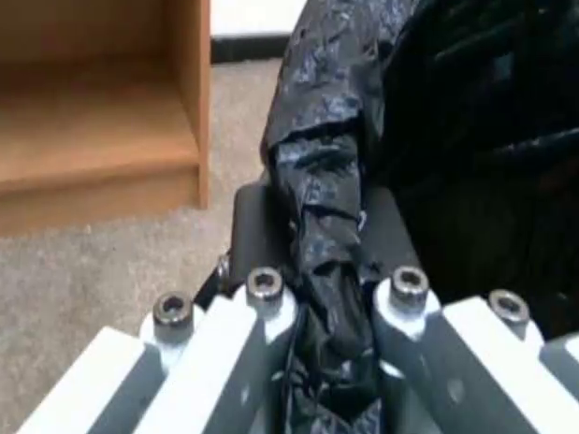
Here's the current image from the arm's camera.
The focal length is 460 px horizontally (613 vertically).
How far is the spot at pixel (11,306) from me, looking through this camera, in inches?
19.2 inches.
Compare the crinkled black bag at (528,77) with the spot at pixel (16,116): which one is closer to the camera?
The crinkled black bag at (528,77).
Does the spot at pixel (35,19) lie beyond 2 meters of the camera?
No.
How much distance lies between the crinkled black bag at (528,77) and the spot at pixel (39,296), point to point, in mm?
503 millimeters.
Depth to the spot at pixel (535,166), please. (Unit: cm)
20.8 centimeters.
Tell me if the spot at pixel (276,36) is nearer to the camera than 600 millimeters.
No.
